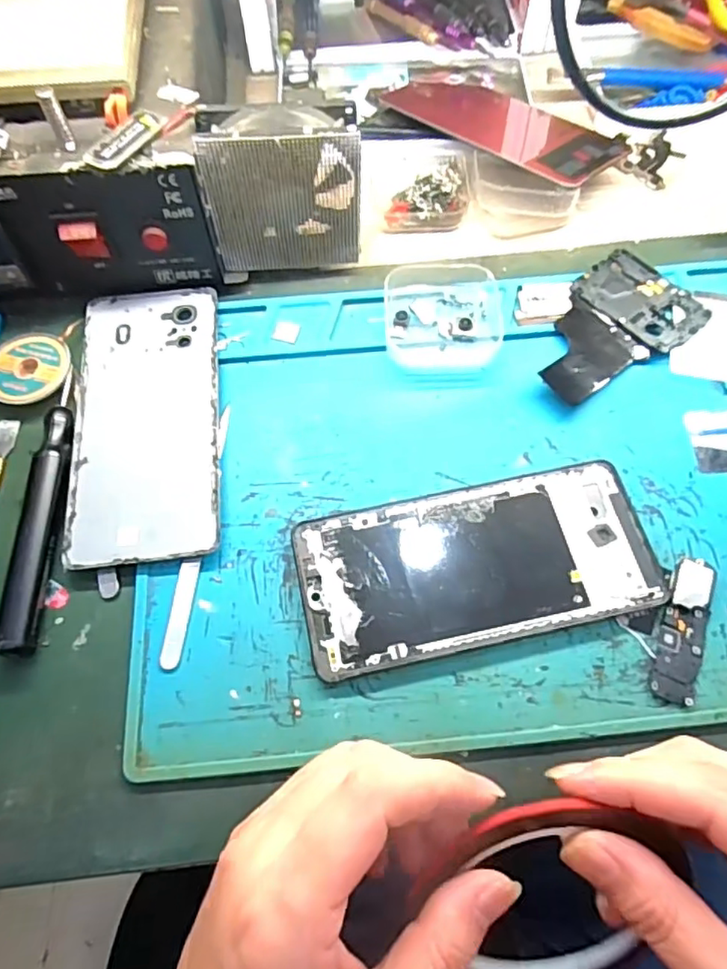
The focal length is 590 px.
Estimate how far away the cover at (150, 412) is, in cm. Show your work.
Edge pixels: (142, 293), (142, 564)
True size ≈ 14.2 cm
Apparent size = 564 − 293 = 271 px
Distance from the camera = focal length × true size / apparent size = 590 × 14.2 / 271 = 30.9 cm
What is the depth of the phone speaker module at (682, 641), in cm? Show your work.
Edge pixels: (698, 559), (669, 704)
True size ≈ 6.6 cm
Apparent size = √((698 − 669)² + (704 − 559)²) = 148 px
Distance from the camera = focal length × true size / apparent size = 590 × 6.6 / 148 = 26.3 cm
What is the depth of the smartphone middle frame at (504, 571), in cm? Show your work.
Edge pixels: (302, 607), (640, 526)
True size ≈ 16.2 cm
Apparent size = √((640 − 302)² + (607 − 526)²) = 348 px
Distance from the camera = focal length × true size / apparent size = 590 × 16.2 / 348 = 27.5 cm
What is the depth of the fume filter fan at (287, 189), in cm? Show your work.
Edge pixels: (276, 103), (276, 271)
True size ≈ 9.1 cm
Apparent size = 271 − 103 = 168 px
Distance from the camera = focal length × true size / apparent size = 590 × 9.1 / 168 = 32.0 cm
